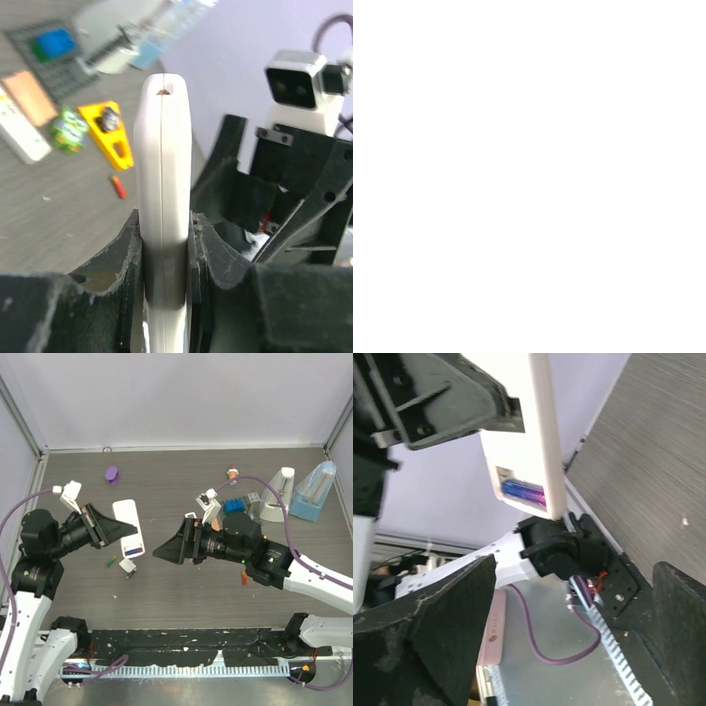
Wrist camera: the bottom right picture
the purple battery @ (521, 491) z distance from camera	18.6 cm.
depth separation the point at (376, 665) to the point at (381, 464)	23.4 cm.
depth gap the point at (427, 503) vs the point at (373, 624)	65.8 cm.
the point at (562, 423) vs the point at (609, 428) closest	The point at (609, 428).
